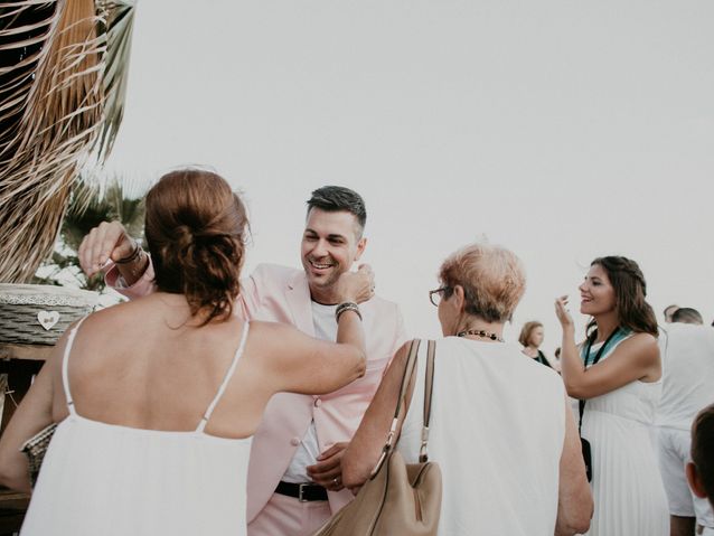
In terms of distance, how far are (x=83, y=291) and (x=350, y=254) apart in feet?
3.99

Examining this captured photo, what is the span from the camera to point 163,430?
1.49 meters

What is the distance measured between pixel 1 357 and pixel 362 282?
5.33 ft

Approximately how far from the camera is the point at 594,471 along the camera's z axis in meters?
3.21

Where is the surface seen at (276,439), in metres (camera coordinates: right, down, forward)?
(-0.30, 0.65, 2.37)

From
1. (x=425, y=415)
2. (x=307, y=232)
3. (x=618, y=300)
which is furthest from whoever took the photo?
(x=618, y=300)

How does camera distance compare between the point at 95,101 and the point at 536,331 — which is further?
the point at 536,331

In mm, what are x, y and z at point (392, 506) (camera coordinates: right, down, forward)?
(95, 645, 1685)

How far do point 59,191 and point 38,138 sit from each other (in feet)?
1.38

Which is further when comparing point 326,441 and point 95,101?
point 95,101

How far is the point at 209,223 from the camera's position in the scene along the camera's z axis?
5.32 feet

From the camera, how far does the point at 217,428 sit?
60.2 inches

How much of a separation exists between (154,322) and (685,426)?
452cm

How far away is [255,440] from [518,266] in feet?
3.90

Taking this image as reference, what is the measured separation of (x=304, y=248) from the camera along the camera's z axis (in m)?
2.87

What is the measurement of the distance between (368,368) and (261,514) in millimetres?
701

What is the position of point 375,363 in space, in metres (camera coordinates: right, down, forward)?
(0.08, 0.40, 2.61)

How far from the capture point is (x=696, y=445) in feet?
4.87

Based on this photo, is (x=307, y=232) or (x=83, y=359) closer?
(x=83, y=359)

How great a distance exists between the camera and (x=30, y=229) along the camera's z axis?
3.38 meters

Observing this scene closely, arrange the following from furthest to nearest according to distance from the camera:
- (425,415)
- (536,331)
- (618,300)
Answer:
(536,331) > (618,300) > (425,415)

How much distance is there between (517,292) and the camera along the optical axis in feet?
7.38

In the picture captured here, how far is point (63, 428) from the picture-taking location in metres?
1.47
